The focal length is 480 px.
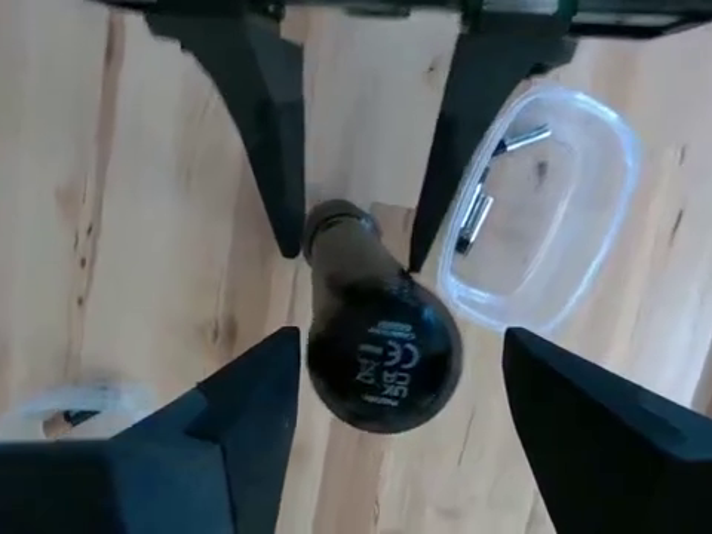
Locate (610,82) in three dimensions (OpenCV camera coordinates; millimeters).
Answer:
(178, -129, 329)

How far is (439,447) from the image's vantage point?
1.156 feet

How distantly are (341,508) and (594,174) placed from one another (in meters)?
0.303

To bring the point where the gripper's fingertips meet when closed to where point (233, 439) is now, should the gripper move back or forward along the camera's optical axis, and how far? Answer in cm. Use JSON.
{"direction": "back", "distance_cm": 4.5}

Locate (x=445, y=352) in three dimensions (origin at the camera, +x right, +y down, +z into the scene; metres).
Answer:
(0.019, 0.018, 0.100)

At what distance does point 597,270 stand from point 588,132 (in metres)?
0.100

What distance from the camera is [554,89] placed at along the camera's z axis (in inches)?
12.74

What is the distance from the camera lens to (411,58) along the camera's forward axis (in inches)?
12.39

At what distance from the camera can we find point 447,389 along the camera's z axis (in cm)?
10.2

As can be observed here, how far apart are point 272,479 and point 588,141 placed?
1.094ft

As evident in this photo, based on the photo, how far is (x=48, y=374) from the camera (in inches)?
12.43

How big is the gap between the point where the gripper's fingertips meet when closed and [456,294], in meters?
0.236

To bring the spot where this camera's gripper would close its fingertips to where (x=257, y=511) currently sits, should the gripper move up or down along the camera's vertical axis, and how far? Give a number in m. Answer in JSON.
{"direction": "down", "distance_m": 0.020}

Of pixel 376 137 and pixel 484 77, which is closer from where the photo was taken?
pixel 484 77

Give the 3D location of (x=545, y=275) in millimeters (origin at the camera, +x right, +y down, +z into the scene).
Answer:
(138, 6, 347)

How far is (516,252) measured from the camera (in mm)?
342

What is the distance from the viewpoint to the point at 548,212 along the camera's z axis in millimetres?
341

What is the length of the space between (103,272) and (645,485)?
32.2cm

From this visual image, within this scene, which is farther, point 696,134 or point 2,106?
point 696,134

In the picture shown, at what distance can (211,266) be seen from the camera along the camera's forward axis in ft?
1.046

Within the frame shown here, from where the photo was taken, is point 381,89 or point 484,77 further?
point 381,89

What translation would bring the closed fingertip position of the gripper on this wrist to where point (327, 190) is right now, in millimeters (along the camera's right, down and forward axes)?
(-33, -69, 213)

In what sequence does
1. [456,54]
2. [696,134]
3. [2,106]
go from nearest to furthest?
[456,54] < [2,106] < [696,134]

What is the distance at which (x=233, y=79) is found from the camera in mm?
152

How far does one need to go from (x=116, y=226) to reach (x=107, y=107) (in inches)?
2.87

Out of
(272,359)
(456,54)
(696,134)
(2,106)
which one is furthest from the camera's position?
(696,134)

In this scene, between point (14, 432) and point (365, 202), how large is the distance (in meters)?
0.276
